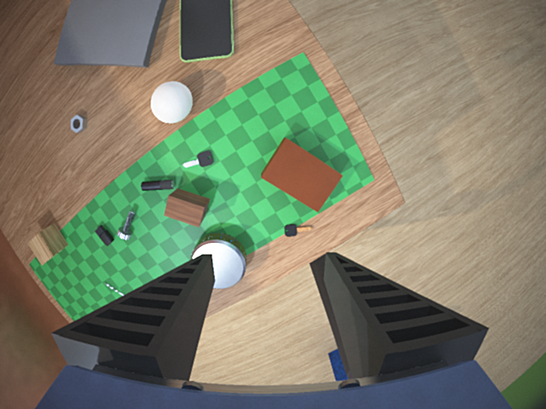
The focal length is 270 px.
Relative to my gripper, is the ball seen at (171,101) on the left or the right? It's left for the ball seen at (171,101).
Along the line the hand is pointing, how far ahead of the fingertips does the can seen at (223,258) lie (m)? Still 0.238 meters.
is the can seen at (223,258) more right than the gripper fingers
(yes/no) no
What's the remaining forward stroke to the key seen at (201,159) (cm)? 26.5 centimeters along the approach axis.
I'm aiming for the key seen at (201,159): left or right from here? Looks like left.
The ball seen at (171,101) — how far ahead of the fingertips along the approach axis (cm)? 21.2 centimeters.
